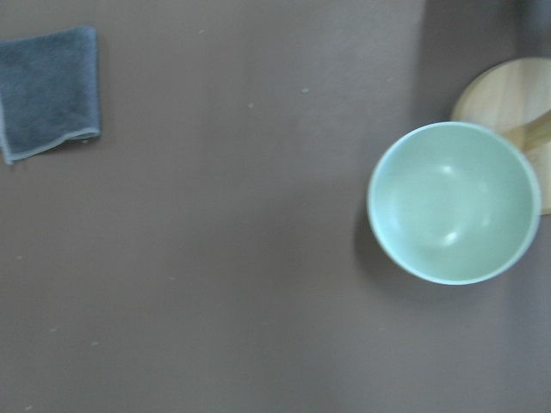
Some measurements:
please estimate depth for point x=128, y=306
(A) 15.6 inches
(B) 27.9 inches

A

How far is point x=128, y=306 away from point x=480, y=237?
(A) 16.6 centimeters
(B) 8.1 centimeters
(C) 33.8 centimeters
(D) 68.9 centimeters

C

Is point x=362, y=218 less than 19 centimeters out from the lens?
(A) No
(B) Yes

A

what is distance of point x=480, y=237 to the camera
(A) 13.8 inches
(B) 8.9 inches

A

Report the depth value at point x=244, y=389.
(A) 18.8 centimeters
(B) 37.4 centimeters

B

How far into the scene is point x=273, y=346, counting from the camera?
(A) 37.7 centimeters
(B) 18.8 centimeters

A

